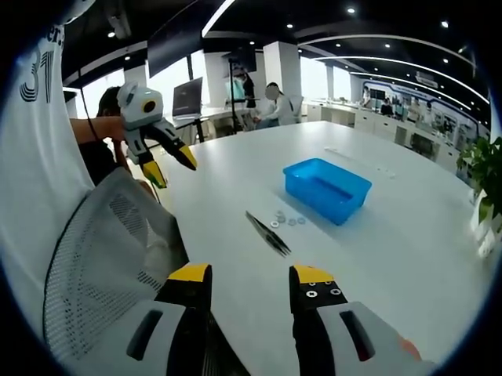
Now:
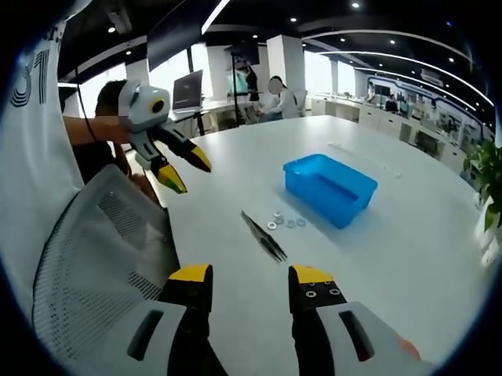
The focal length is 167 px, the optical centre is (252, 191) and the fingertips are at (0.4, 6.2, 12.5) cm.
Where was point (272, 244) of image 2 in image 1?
[276, 240]
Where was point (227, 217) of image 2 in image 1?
[232, 217]
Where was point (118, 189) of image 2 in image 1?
[127, 191]
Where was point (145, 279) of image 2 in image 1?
[155, 275]
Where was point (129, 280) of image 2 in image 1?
[139, 277]
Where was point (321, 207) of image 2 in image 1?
[319, 206]
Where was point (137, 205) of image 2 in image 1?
[145, 205]
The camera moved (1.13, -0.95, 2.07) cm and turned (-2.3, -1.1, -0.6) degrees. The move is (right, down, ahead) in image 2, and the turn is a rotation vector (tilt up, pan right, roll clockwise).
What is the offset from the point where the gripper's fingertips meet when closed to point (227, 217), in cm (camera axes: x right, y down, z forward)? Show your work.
Match in image 1: (232, 217)
Lens distortion: small
With the camera's turn undone = (232, 217) rotated by (2.3, 1.1, 0.6) degrees = (235, 210)
Disparity in x = 235 - 227 = 8 px, too small to triangulate
Estimated depth ~ 29.2 cm
Right of the camera = (x - centre x) * depth / focal length = (227 - 252) * 29.2 / 167 = -4.4 cm
Down from the camera = (y - centre y) * depth / focal length = (217 - 191) * 29.2 / 167 = 4.5 cm
Offset = (right, down, depth) - fingertips = (-4.4, 4.5, 29.2) - (0.4, 6.2, 12.5) = (-4.8, -1.7, 16.7) cm
Would closing now pinch that exact spot? no
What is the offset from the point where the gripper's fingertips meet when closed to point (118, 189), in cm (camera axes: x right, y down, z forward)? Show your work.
Match in image 1: (127, 191)
Lens distortion: too large to triangulate
Estimated depth ~ 21.5 cm
Right of the camera ~ -22.7 cm
Down from the camera ~ -0.3 cm
Offset = (right, down, depth) - fingertips = (-22.7, -0.3, 21.5) - (0.4, 6.2, 12.5) = (-23.1, -6.5, 9.0) cm
Would closing now pinch that exact spot? no
